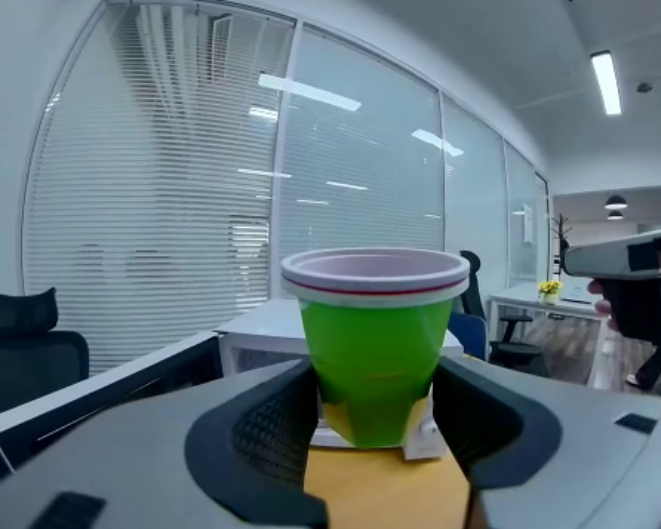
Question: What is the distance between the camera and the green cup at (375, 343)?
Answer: 6.4 cm

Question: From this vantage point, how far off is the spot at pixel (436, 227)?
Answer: 141.0 cm

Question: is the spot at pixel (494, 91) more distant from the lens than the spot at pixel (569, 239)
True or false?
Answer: False

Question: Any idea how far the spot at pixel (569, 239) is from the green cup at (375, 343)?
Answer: 537.3 cm

